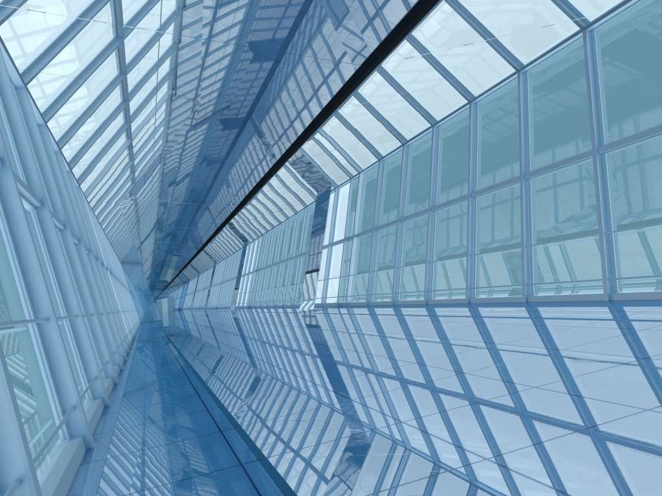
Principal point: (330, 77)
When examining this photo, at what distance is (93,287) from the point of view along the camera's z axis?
380 inches

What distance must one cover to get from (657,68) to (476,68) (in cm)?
4707

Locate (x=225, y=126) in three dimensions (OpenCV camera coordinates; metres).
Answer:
(-1.95, 0.90, 10.17)

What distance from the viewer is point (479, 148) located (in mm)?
41932

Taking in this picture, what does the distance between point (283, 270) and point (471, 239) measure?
40978mm

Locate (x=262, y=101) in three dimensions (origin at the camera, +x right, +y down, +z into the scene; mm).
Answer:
(-1109, 382, 8900)

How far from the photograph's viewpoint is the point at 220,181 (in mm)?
14455

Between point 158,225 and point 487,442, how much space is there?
2150 cm

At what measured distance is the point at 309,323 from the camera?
12970mm

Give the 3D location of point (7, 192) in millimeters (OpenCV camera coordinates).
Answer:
(-2662, 948, 4503)

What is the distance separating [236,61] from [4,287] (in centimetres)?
1123

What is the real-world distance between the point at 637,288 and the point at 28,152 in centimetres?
4601

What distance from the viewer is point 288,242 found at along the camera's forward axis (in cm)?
5075

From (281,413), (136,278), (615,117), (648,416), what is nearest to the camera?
(648,416)

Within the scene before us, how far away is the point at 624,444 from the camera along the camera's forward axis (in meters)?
2.49

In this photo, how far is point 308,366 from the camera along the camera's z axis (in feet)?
20.8

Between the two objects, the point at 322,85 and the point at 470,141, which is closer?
the point at 322,85

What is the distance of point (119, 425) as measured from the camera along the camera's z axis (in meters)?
4.71

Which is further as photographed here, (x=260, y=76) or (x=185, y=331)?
(x=185, y=331)

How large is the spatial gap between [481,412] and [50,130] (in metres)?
9.90

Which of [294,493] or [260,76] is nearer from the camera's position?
[294,493]

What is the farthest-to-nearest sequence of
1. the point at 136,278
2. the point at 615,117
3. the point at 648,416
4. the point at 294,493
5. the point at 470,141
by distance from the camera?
the point at 615,117, the point at 136,278, the point at 470,141, the point at 648,416, the point at 294,493

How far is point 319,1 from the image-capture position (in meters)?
6.03
